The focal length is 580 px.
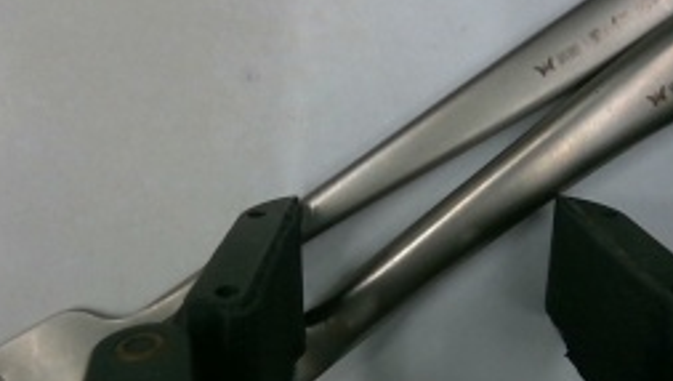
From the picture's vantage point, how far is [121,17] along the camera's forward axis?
0.387 ft

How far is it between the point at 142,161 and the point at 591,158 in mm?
86

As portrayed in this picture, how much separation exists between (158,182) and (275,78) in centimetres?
3.1

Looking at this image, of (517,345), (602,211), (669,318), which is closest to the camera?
(669,318)

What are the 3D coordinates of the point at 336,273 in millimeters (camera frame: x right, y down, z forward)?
(0, 16, 111)

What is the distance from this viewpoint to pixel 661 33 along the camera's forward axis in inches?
3.92

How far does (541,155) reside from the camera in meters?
0.102

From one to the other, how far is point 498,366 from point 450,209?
1.23 inches

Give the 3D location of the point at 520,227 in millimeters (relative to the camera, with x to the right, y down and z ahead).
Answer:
(34, 7, 105)

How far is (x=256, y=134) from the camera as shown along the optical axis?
0.114m

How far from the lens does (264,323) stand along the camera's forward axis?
0.233ft

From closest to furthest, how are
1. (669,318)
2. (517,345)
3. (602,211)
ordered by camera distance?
1. (669,318)
2. (602,211)
3. (517,345)

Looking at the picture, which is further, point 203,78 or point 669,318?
point 203,78

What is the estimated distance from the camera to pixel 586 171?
0.333 ft

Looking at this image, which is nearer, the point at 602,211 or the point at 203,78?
the point at 602,211

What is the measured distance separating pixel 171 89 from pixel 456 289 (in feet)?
0.221

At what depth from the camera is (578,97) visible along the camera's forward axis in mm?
102

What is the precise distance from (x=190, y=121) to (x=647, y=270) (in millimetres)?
85

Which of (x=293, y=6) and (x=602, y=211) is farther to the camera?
(x=293, y=6)

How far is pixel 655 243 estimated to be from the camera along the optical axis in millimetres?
74

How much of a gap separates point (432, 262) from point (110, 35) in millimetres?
77

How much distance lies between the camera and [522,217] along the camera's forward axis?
0.339ft

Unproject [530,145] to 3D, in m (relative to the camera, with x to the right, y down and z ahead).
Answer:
(0.035, -0.008, 0.103)
